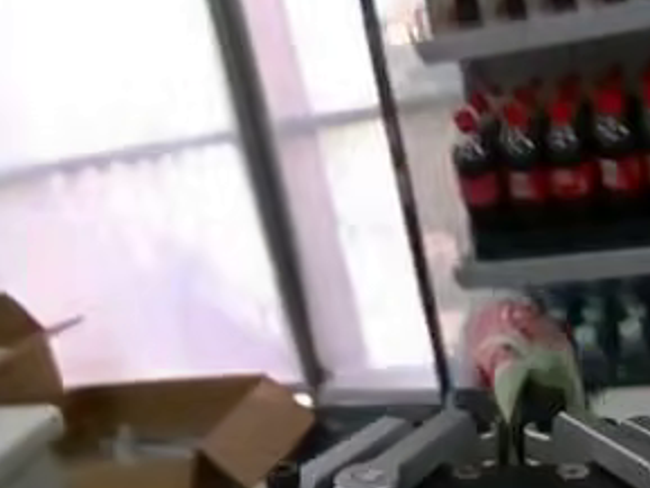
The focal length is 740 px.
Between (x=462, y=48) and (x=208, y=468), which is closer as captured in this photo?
(x=462, y=48)

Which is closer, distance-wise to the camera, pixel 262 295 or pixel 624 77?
pixel 624 77

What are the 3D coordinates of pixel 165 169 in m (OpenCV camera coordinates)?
(-0.429, -0.206, 2.154)

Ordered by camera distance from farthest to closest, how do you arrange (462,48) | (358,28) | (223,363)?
(223,363) > (358,28) > (462,48)

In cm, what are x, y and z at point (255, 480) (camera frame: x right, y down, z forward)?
(-15.9, 56.6, 186.0)

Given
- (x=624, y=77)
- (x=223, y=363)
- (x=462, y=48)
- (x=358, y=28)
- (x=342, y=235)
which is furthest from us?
(x=223, y=363)

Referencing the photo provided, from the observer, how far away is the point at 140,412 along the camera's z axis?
2.332 m

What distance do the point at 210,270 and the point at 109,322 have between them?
1.344 ft

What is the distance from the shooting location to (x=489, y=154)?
1.113 metres

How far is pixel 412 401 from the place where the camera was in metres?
2.005

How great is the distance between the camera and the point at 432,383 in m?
2.001

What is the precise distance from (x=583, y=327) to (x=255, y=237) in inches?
45.37

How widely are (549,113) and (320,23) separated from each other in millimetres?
891

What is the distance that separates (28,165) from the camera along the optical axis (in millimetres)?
2327

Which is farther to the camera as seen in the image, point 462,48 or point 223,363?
point 223,363

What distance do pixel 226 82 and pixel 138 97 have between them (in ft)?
0.931

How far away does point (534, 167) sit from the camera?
1.083 metres

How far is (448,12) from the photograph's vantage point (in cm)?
109.7

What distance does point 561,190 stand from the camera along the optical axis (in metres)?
1.070

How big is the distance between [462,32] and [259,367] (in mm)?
1415

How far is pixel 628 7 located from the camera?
37.97 inches

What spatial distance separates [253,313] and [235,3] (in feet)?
2.800

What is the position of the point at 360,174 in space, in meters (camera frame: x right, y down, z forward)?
(0.096, -0.178, 1.910)
